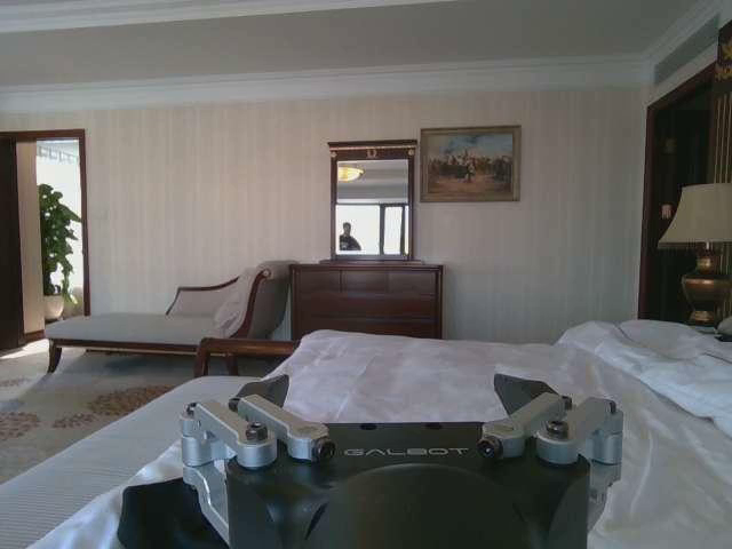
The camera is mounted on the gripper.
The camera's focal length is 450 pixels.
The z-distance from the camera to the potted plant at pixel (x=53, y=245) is 201.2 in.
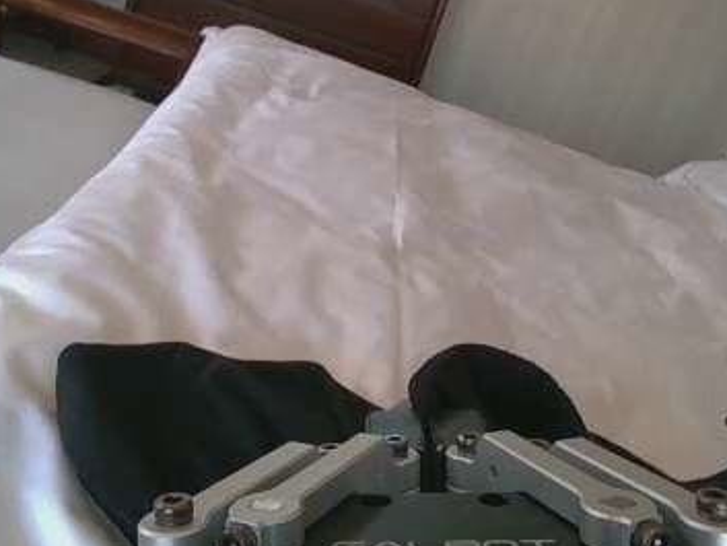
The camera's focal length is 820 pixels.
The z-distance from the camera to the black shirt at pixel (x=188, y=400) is 17.6 in.
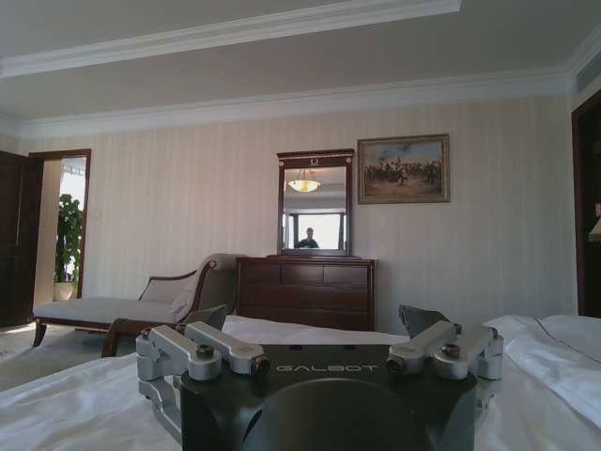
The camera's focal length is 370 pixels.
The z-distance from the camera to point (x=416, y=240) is 126.3 in.
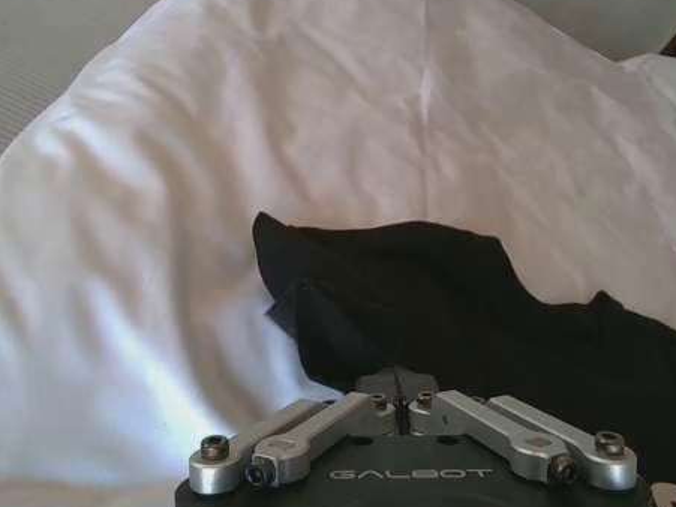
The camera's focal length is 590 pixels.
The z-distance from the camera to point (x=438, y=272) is 18.0 in.
